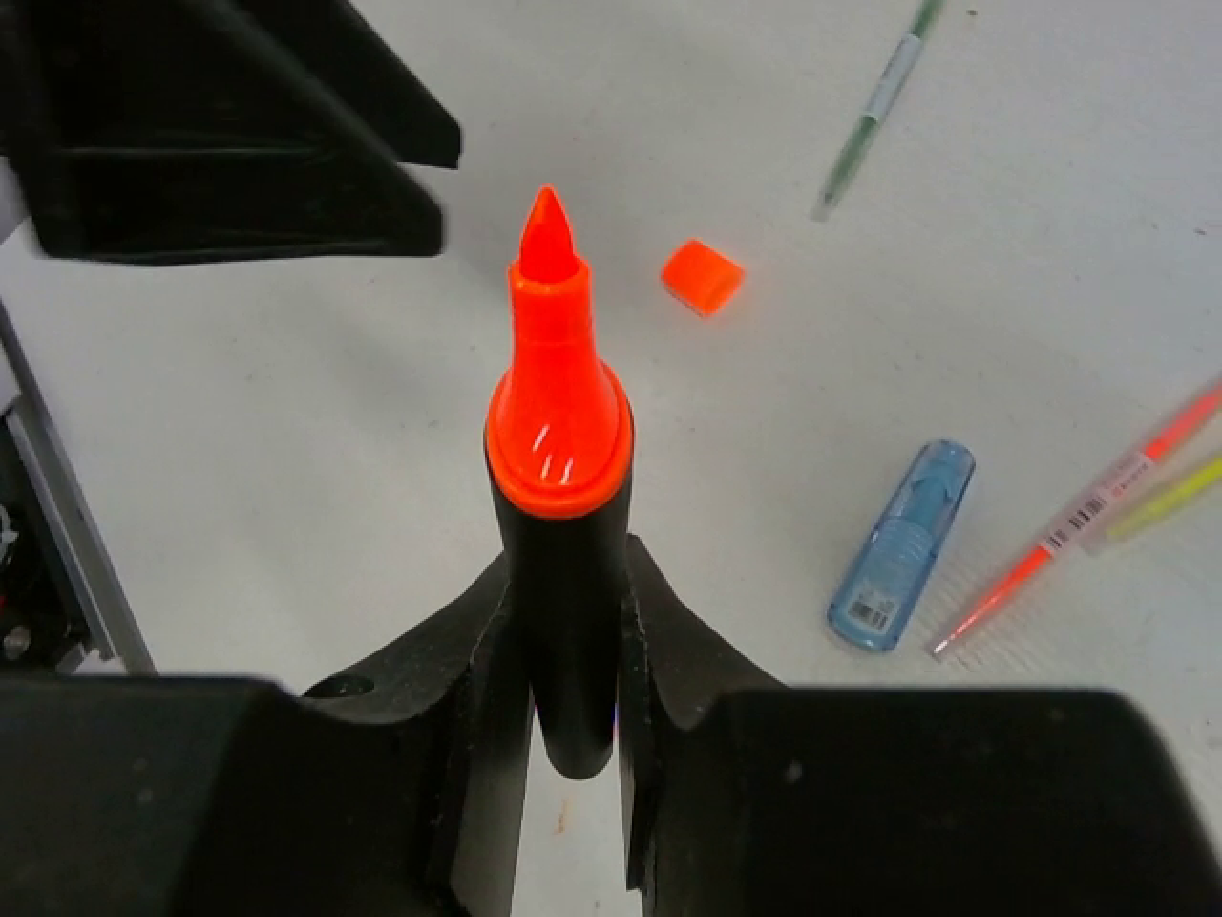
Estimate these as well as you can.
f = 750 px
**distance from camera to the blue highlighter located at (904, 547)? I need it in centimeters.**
About 27.7cm.

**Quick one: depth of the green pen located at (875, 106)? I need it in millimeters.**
Close to 354mm.

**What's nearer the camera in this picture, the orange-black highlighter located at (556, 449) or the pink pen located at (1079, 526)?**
The orange-black highlighter, by the look of it.

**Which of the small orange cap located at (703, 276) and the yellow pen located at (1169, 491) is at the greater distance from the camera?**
The small orange cap.

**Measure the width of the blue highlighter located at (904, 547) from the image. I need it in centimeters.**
About 2.5cm, judging by the image.

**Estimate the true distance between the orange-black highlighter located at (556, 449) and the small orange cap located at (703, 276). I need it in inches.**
11.3in or so.

